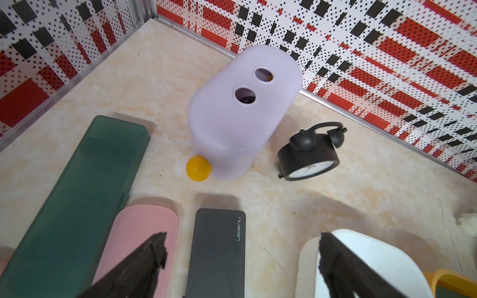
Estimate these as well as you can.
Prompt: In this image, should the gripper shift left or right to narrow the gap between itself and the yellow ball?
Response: Left

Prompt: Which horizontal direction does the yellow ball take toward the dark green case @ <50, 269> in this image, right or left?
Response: Left

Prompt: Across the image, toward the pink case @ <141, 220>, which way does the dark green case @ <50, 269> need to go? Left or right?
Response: Right

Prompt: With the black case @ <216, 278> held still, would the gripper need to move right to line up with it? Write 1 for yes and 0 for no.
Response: 0

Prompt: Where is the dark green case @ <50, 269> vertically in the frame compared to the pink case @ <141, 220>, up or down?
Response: Down

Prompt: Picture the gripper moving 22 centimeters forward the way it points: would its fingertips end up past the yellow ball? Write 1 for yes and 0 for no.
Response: 1

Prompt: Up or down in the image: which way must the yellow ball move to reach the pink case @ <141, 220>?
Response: Down

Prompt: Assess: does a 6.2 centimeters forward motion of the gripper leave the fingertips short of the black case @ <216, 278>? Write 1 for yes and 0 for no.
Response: 0

